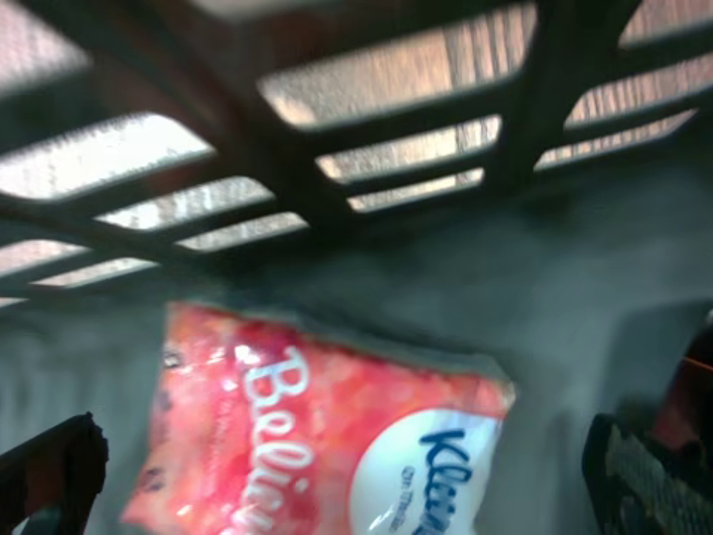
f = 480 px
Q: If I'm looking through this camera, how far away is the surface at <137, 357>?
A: It's roughly 129 mm from the lens.
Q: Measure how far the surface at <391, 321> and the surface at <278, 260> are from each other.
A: About 31 mm.
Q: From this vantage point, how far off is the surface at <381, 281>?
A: The depth is 118 mm.
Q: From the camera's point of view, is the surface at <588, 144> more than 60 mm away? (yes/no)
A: Yes
